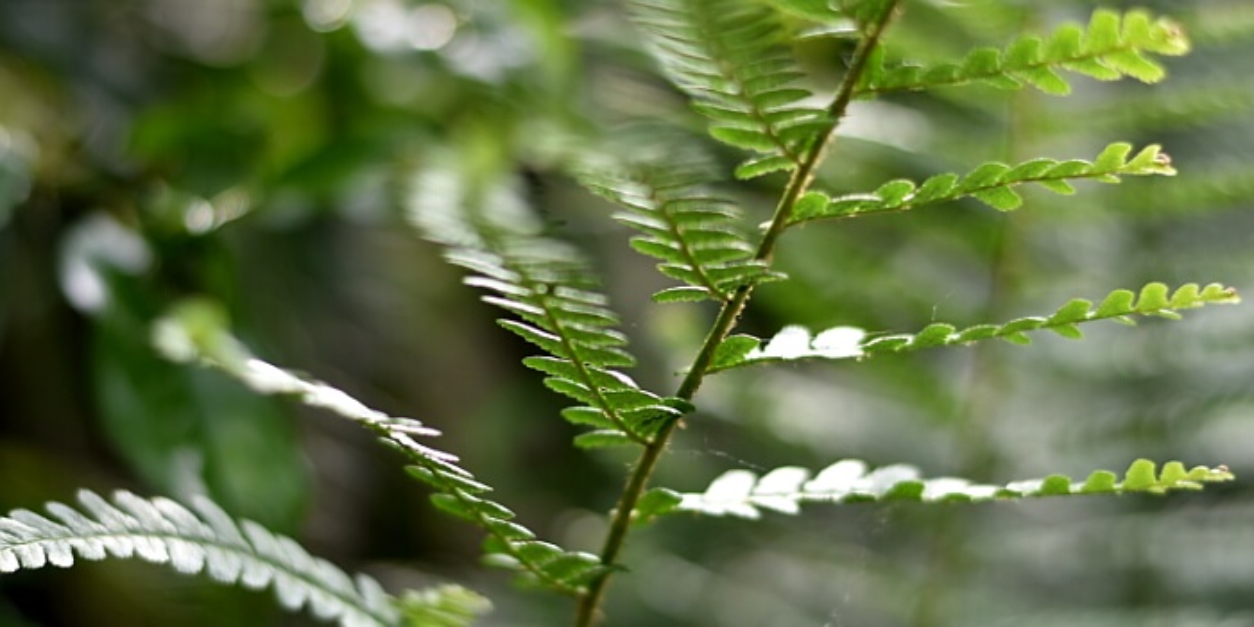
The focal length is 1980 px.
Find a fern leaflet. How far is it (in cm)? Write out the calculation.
Location: (912, 486)
Edge pixels: (654, 513), (1229, 475)
Size in pixels = √((1229 − 654)² + (513 − 475)²) = 576 px
Real size ≈ 9.0 cm
Distance from the camera = focal length × real size / size in pixels = 1980 × 9.0 / 576 = 30.9 cm
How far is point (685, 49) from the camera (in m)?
0.30
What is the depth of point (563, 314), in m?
0.29
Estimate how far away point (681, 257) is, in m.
0.29
